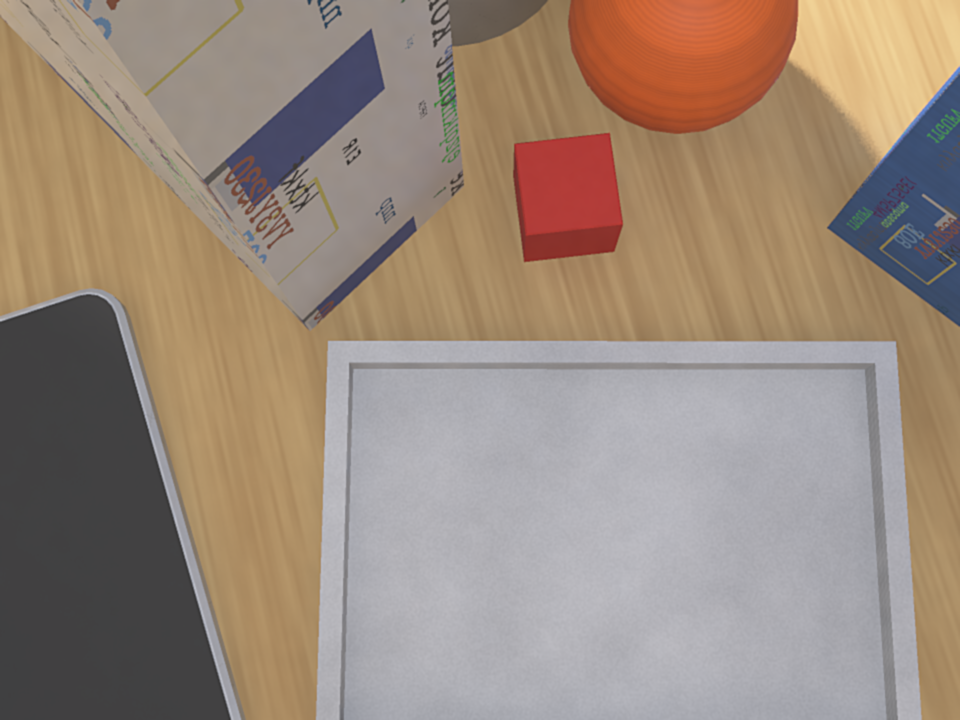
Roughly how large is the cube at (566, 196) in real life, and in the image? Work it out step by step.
Actual size ≈ 3.3 cm
Edge pixels: (560, 138), (574, 256)
Size in the image = √((574 - 560)² + (256 - 138)²) = 119 px
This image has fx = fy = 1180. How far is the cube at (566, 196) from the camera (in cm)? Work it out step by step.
Depth = focal length × actual size / size in the image = 1180 × 3.3 / 119 = 32.7 cm
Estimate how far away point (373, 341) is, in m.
0.315
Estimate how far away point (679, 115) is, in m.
0.305
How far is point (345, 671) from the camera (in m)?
0.307
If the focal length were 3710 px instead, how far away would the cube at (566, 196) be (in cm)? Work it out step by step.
Depth = focal length × actual size / size in the image = 3710 × 3.3 / 119 = 102.9 cm
